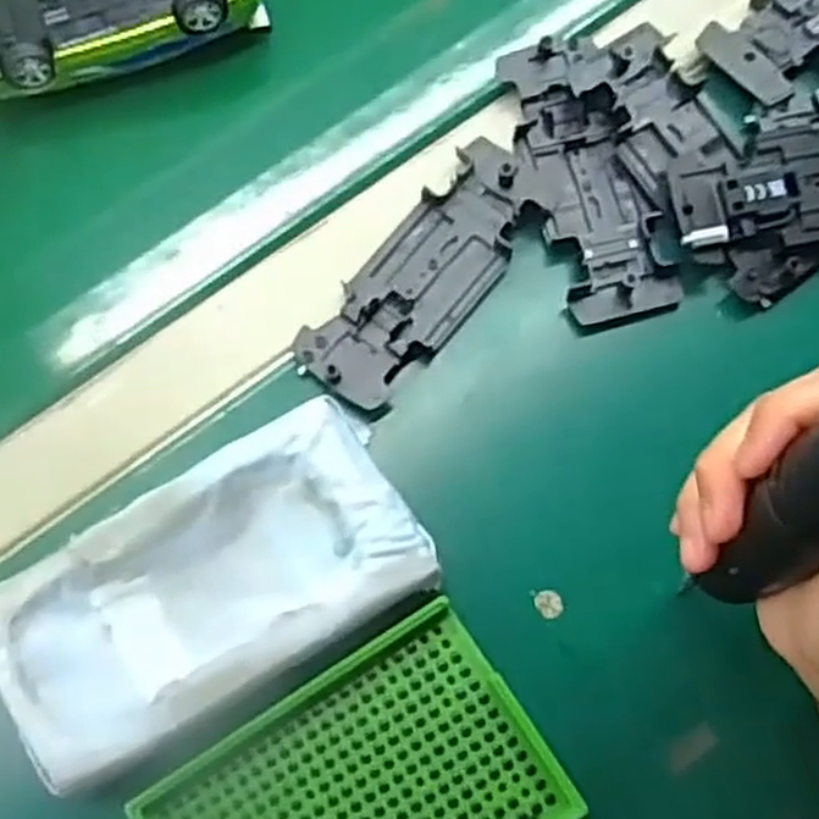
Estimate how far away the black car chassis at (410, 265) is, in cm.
39.8
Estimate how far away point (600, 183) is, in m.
0.397
